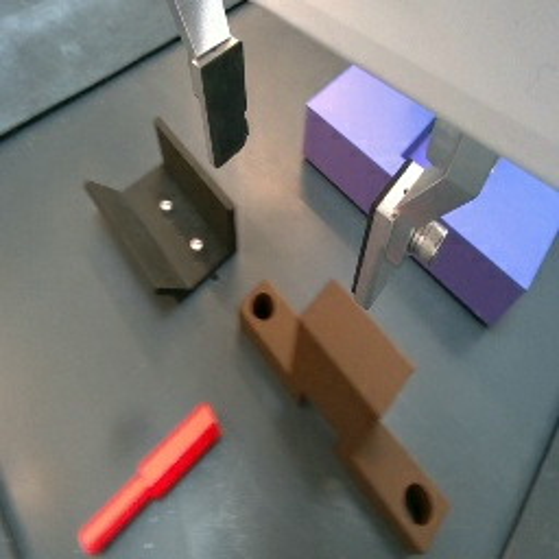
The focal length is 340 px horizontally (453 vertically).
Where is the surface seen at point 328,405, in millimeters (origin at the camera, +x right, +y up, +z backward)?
(36, -61, -220)

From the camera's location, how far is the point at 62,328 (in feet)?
0.96

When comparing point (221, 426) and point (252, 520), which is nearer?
point (252, 520)

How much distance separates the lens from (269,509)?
0.797 feet

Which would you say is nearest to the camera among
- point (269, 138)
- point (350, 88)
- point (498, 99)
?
point (498, 99)

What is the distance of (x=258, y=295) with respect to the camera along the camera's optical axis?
282 millimetres

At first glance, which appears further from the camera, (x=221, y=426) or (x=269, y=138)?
(x=269, y=138)

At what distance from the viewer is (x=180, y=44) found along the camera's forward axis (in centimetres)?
47.1

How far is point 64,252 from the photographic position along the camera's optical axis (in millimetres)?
326

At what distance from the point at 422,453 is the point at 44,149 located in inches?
17.52

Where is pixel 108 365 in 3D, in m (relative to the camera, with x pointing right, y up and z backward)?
(-0.138, -0.054, -0.282)

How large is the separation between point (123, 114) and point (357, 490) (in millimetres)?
395

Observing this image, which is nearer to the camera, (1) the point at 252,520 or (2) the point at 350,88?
(1) the point at 252,520

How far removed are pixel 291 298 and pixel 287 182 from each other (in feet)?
0.36

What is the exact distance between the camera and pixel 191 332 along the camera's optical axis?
0.30m

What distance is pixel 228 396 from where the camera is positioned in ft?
0.90

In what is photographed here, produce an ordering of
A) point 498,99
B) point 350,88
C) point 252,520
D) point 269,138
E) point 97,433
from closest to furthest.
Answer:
1. point 498,99
2. point 252,520
3. point 97,433
4. point 350,88
5. point 269,138

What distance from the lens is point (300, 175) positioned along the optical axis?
1.237 ft

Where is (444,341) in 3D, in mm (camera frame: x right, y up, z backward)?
(152, -42, -300)

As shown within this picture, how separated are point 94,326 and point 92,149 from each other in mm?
173

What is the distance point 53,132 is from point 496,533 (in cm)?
51.6

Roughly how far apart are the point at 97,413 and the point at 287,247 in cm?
19.7

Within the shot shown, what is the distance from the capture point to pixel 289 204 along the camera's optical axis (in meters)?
0.36
